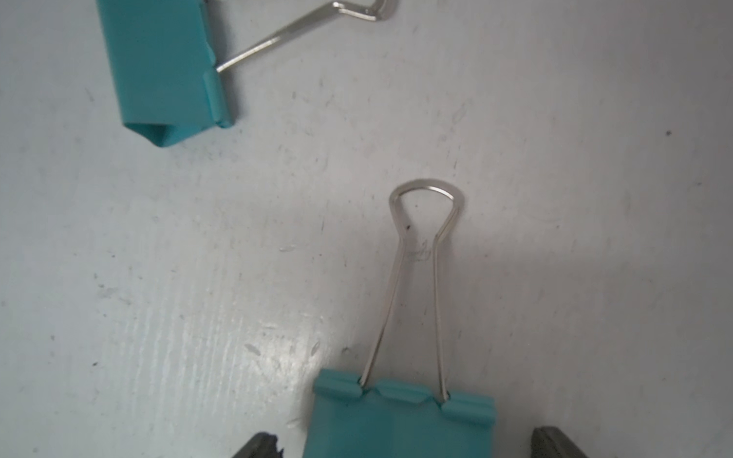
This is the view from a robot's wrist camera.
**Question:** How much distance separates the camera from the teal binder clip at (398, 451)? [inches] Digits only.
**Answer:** 3.3

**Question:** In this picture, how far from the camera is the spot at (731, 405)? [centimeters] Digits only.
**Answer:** 7.7

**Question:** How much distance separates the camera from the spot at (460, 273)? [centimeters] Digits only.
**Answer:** 8.9

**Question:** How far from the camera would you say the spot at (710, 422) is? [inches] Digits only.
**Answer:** 3.1

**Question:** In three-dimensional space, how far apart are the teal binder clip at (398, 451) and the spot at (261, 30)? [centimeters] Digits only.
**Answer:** 11.4

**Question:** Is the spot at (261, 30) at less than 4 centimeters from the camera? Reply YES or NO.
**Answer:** NO.

